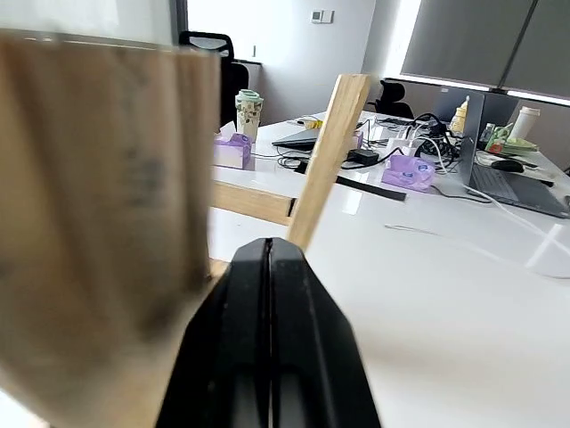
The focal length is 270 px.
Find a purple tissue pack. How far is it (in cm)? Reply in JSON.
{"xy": [411, 173], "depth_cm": 71.4}
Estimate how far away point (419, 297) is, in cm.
37.0
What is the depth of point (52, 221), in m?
0.08
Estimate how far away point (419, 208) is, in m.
0.63
